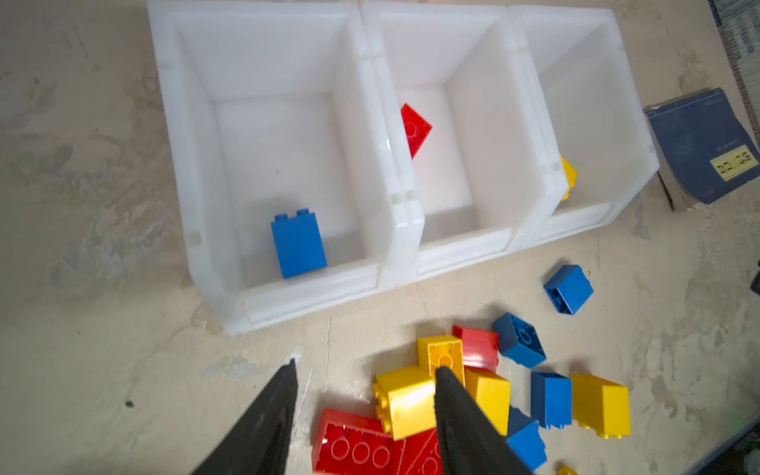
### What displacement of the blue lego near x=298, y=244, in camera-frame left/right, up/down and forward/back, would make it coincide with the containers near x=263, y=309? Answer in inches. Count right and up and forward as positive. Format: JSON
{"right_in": -0.7, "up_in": -1.5, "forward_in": -0.6}

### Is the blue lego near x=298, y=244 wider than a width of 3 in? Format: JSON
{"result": false}

